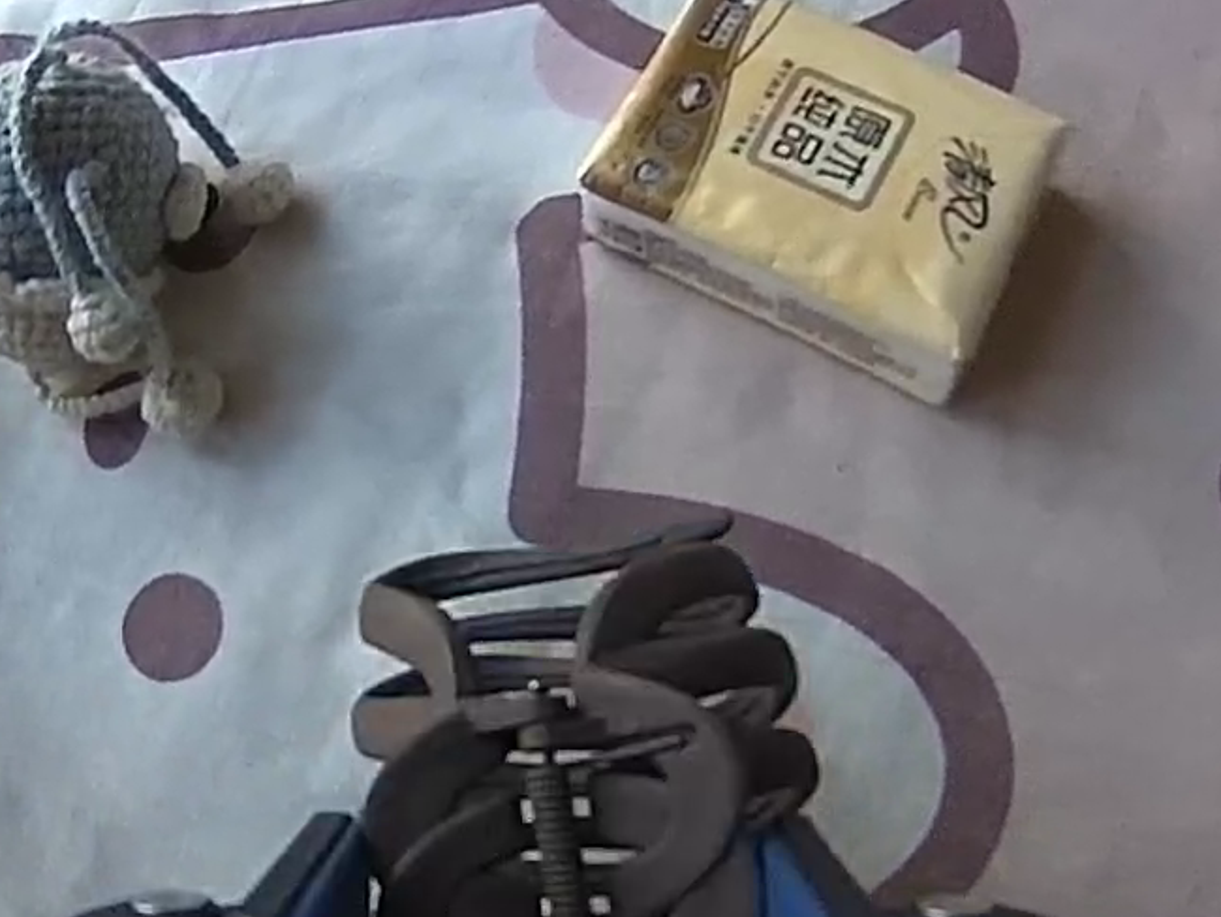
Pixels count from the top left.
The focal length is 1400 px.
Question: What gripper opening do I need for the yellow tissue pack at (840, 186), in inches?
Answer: about 2.9 in

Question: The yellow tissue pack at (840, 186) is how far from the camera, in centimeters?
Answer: about 23.2 cm

